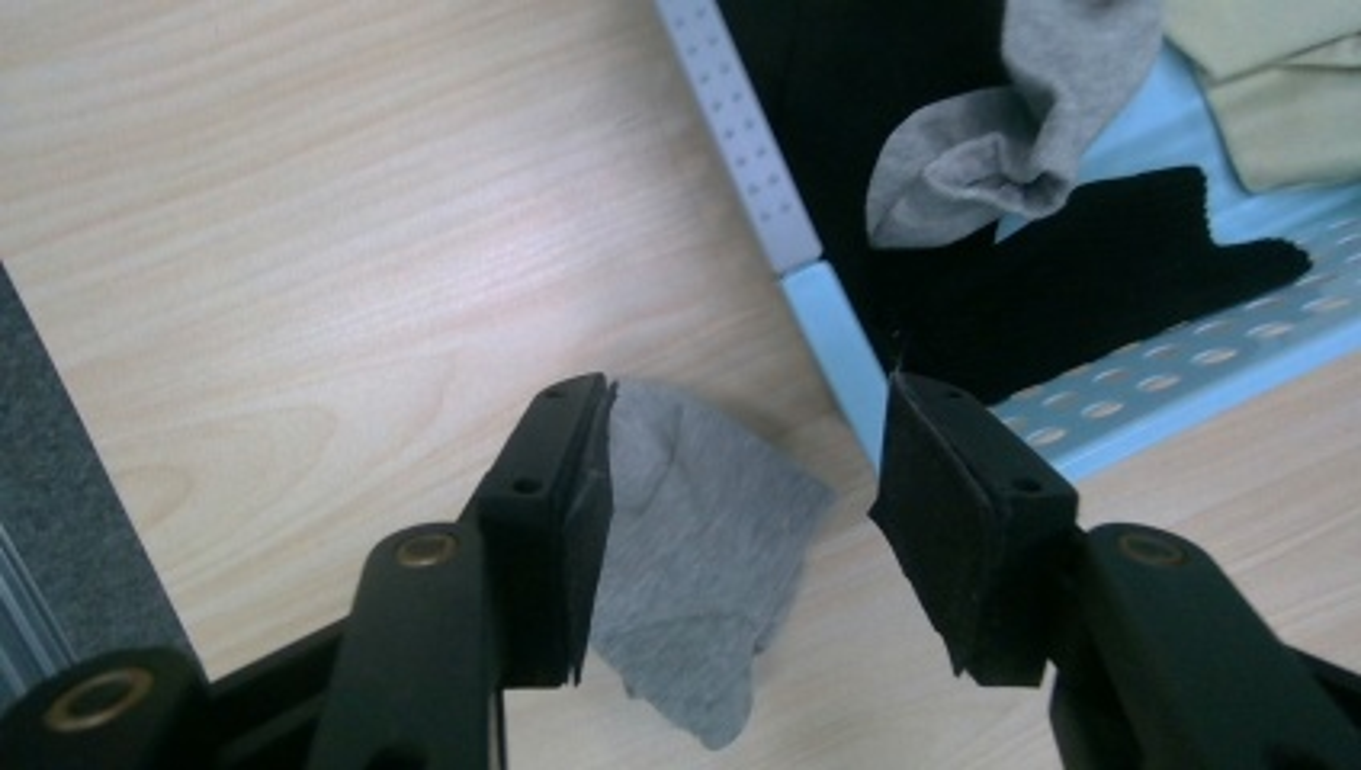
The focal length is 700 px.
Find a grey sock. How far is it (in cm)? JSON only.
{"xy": [720, 508], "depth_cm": 22.6}
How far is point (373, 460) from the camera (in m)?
0.220
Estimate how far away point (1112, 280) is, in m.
0.207
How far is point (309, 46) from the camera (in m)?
0.210
